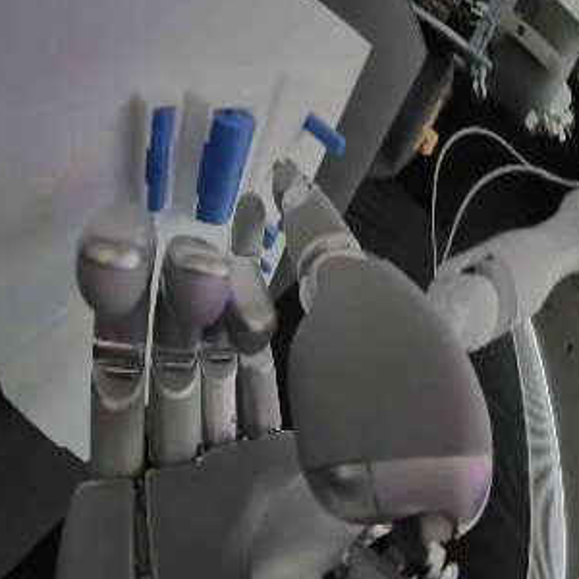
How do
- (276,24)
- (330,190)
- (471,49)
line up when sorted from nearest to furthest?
(276,24)
(330,190)
(471,49)

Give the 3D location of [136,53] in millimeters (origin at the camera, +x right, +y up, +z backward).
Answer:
(-67, 84, -83)

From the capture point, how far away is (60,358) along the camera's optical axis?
0.450 ft

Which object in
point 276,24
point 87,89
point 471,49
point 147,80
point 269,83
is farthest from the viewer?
point 471,49

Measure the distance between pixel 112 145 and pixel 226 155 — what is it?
6.1cm

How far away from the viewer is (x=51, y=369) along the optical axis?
132mm

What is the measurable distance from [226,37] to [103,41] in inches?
2.73

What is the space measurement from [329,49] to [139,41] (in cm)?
17.4

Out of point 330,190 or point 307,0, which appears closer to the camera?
point 307,0

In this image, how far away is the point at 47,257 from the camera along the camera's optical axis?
9.8 cm

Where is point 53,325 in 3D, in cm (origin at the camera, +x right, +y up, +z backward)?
(-14.8, -1.9, -12.0)

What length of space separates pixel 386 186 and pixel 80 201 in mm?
2609

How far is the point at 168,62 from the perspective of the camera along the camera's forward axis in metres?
0.10

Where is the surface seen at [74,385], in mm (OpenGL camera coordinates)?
(-177, -65, -163)

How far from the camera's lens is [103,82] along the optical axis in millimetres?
79

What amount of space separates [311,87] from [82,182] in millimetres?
197

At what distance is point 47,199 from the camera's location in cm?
8.4

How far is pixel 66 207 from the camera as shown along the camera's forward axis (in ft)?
0.31

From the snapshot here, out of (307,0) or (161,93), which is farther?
(307,0)

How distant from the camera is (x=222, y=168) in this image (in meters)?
0.14

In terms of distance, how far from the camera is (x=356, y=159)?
516 millimetres

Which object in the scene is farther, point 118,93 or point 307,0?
point 307,0
